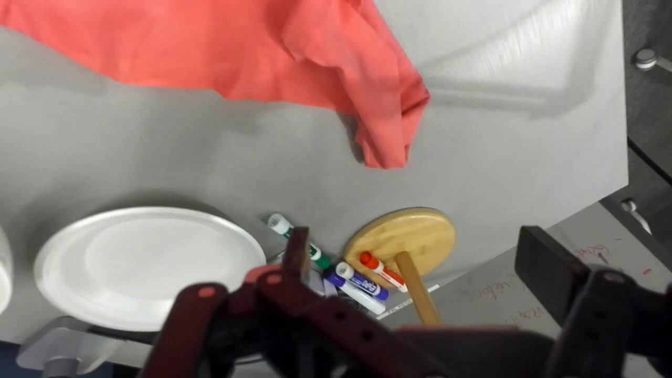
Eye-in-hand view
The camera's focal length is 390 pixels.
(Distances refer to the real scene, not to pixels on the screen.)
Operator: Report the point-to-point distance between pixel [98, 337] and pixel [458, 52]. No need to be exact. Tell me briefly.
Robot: Somewhere around 21 inches.
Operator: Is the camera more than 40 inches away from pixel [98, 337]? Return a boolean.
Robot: False
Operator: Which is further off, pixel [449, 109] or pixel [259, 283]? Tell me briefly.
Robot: pixel [449, 109]
